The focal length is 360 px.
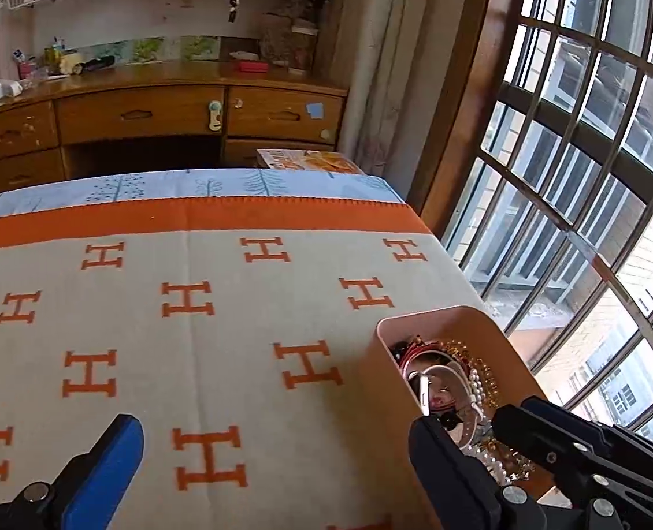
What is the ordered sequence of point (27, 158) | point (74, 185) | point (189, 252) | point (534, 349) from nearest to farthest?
point (189, 252) < point (74, 185) < point (27, 158) < point (534, 349)

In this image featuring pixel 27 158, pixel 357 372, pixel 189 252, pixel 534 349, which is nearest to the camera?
pixel 357 372

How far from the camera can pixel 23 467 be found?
142 mm

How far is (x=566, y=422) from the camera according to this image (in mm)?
142

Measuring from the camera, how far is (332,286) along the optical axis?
1.164 feet

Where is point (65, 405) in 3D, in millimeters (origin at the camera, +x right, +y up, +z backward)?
(-186, -96, -190)

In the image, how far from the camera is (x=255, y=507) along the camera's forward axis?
0.578 ft

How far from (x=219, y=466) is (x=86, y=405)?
0.11 metres

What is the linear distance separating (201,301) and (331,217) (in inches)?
8.64

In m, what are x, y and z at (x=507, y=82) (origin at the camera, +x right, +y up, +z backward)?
(0.458, 0.464, -0.713)

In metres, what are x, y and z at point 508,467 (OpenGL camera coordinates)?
(0.154, -0.151, -0.223)

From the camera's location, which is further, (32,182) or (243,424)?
(32,182)

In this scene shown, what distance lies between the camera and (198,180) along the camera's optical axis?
0.48 metres

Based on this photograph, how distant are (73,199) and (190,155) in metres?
0.65

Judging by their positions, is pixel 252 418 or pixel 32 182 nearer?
pixel 252 418

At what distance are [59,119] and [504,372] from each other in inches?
45.00

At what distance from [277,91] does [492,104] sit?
57.0 centimetres

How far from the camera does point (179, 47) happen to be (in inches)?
45.50

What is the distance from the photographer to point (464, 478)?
7.4 cm

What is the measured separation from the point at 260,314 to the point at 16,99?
1.06 metres

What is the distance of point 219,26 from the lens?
45.17 inches

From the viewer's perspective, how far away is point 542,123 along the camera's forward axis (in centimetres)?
64.3

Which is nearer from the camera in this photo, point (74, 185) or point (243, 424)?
point (243, 424)
